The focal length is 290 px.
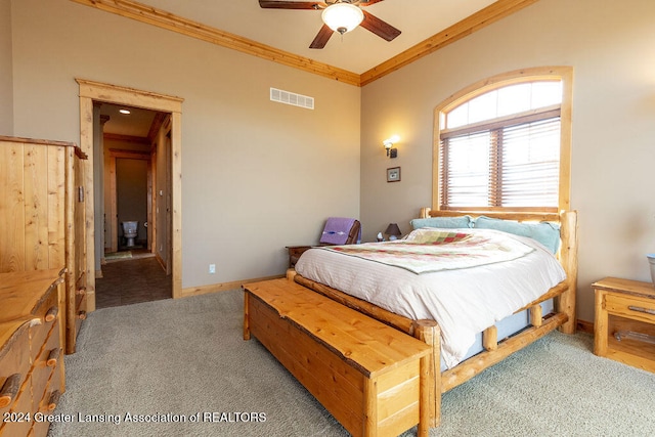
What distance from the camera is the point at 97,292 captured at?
149 inches

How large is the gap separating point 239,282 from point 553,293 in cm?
345

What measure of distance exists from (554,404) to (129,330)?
321 centimetres

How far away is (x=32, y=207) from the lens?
6.47ft

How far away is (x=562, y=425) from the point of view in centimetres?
149

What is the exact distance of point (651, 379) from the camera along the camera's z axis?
74.5 inches

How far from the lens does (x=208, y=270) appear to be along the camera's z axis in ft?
12.4

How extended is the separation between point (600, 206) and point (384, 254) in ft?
6.45

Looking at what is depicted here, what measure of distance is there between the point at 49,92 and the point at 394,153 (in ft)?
13.3

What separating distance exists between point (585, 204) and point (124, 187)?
379 inches

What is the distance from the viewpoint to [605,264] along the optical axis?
2.53 metres

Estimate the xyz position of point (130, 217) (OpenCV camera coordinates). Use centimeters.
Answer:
(-543, -3, 811)

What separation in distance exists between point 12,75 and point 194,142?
1623mm

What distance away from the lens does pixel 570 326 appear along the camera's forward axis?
2586 millimetres

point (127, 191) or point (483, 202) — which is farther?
point (127, 191)

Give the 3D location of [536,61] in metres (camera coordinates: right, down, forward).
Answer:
(2.08, -1.56, 2.92)

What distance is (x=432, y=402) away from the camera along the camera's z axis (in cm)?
143

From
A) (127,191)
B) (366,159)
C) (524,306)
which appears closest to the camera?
(524,306)

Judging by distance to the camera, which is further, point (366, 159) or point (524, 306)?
point (366, 159)

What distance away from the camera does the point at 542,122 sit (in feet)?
9.65

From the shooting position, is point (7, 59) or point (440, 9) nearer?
point (7, 59)

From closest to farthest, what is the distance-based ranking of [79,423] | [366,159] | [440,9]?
[79,423], [440,9], [366,159]

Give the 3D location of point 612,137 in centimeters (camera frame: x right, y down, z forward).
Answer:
(240, -68, 248)
